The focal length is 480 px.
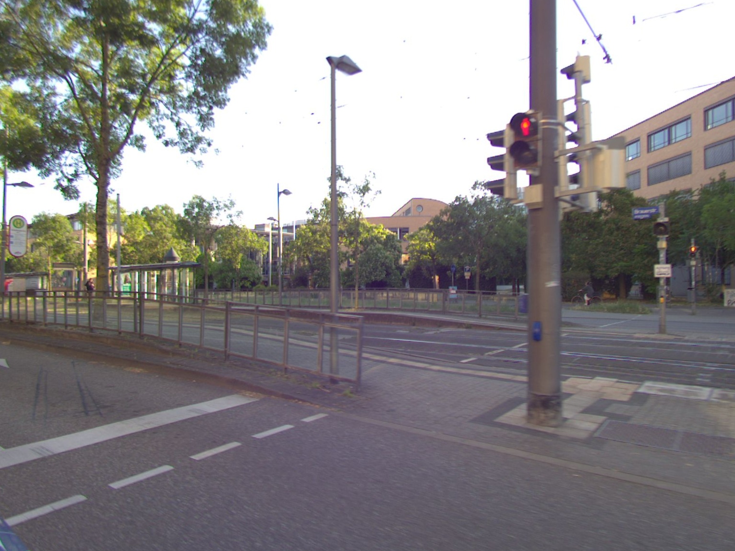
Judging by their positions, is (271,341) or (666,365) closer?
(666,365)

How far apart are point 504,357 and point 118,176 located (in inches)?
439

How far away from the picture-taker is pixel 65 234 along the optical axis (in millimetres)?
44188

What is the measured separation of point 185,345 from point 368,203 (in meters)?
13.8

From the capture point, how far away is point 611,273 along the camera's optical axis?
3310cm

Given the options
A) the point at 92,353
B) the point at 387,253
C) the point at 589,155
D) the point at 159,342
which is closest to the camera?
the point at 589,155

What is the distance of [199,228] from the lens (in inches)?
1036

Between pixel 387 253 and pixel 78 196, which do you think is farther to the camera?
pixel 387 253

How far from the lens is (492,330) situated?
14798mm

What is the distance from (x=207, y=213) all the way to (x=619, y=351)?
76.5ft

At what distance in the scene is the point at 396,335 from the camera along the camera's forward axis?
46.6 feet

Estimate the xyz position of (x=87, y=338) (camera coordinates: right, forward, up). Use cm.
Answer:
(-630, 1070, -138)

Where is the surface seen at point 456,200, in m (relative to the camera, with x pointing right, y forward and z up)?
(5.57, 29.96, 4.55)

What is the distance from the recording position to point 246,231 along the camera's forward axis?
44873mm

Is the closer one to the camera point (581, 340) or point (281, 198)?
point (581, 340)

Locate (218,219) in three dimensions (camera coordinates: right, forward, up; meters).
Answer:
(-8.28, 26.57, 3.03)

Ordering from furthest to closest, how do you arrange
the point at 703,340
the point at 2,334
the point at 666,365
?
the point at 2,334 → the point at 703,340 → the point at 666,365

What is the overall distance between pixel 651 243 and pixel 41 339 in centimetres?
3404

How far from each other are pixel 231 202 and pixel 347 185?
10490mm

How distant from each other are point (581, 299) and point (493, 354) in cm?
2176

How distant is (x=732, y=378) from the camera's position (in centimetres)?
702

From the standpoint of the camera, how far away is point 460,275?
149 feet

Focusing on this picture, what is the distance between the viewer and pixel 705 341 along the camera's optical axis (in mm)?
11633
